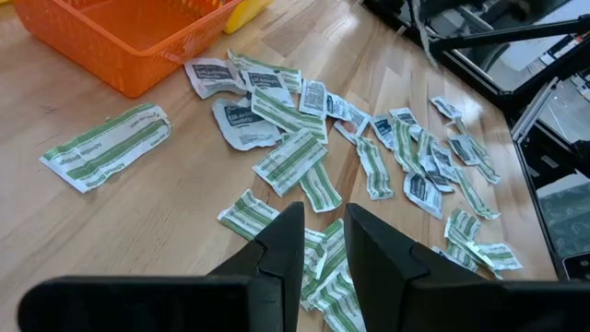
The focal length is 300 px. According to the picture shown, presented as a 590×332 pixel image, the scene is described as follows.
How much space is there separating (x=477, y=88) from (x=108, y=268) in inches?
31.07

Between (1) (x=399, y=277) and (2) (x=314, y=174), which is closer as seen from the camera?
(1) (x=399, y=277)

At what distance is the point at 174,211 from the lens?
20.2cm

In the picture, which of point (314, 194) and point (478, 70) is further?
point (478, 70)

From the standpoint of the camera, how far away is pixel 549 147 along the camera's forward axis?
0.71 metres

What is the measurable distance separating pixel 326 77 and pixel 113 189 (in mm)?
290

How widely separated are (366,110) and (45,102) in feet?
1.08

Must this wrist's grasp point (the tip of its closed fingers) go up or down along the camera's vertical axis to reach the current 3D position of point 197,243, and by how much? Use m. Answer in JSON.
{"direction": "down", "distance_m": 0.031}

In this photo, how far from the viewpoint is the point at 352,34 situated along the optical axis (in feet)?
1.73

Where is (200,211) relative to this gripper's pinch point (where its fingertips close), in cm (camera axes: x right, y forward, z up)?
(-7.8, 10.1, -1.1)

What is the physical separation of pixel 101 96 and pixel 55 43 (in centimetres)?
4.7

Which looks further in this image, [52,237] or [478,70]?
[478,70]

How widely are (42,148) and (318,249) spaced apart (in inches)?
7.77

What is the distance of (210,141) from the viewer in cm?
24.9

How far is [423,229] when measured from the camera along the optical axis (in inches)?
12.43

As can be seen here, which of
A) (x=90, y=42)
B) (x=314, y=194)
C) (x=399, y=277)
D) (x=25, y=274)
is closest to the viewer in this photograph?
(x=399, y=277)

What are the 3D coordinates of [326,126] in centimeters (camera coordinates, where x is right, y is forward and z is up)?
(3.3, 33.5, 4.7)

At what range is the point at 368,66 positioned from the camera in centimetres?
48.0

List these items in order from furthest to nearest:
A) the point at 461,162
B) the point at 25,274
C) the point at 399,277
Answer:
the point at 461,162
the point at 25,274
the point at 399,277

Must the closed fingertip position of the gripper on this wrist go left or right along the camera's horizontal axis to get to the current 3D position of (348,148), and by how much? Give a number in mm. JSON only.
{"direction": "right", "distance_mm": 48}

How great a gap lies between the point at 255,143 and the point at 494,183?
0.40 meters

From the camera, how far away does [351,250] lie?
0.09 meters

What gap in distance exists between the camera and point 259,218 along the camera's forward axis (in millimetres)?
229

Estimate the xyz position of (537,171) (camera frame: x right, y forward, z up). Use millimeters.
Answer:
(609, 746, -7)

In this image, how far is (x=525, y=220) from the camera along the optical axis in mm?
443

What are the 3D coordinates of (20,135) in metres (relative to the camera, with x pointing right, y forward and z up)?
(-0.170, 0.182, 0.021)

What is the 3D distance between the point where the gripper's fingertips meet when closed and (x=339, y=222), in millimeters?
157
